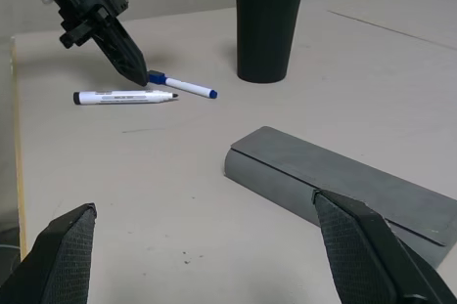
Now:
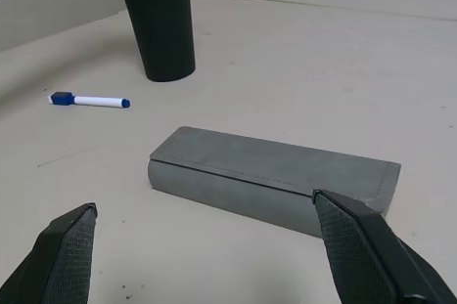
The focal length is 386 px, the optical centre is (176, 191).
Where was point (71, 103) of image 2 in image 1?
[163, 83]
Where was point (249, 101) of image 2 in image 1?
[332, 118]
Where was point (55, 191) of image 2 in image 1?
[135, 157]
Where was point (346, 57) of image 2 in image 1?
[442, 97]
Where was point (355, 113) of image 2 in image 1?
[438, 153]
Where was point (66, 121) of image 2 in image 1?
[155, 99]
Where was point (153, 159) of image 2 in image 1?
[233, 149]
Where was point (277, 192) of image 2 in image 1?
hidden
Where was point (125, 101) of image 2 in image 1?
[213, 92]
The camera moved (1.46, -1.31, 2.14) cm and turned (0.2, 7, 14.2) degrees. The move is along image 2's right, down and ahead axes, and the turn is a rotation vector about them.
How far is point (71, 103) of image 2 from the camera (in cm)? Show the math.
Match in image 1: (163, 83)
Lens distortion: small
Without the rotation = (163, 83) rotated by (-0.2, -7, -14.2) degrees = (89, 95)
Disparity in x = 89 − 71 = 18 px
Pixels from centre = 89 − 176 = -87 px
Depth = (focal length × move right − pixels from centre × move ahead) ÷ disparity = (386 × 1.46 − (-87) × 2.14) ÷ 18 = (563.56 − (-186.18)) ÷ 18 = 749.74 ÷ 18 = 41.7 cm
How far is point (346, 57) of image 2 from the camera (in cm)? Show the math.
Match in image 1: (442, 97)
Lens distortion: too large to triangulate
Estimated depth ≈ 40.3 cm
